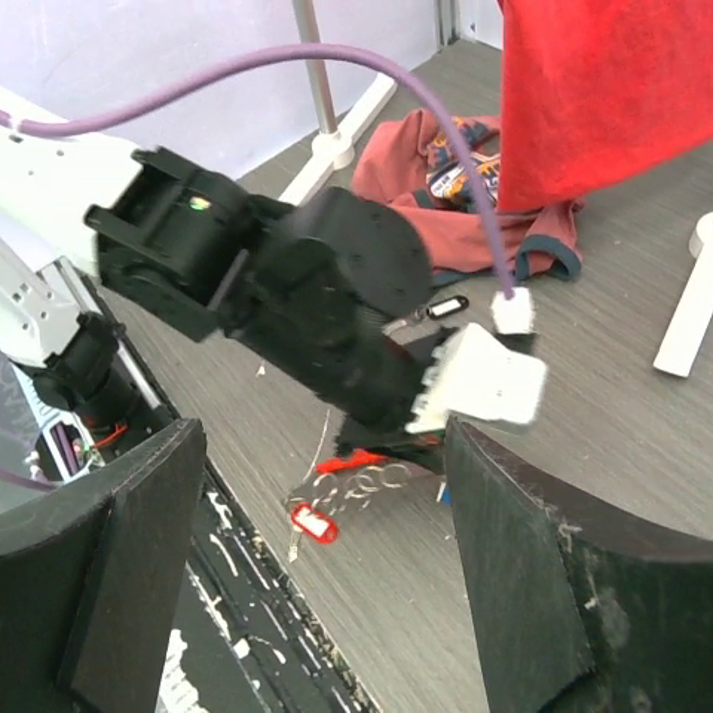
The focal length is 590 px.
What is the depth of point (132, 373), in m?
0.679
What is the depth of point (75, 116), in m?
0.740
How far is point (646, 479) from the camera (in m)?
0.489
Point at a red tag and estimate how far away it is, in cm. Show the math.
Pixel: (311, 520)
Edges: (294, 509), (335, 538)
Size in pixels = √((335 - 294)² + (538 - 509)²) = 50 px
Actual size ≈ 4.7 cm
Distance = focal length × actual size / size in pixels = 590 × 4.7 / 50 = 55.5 cm
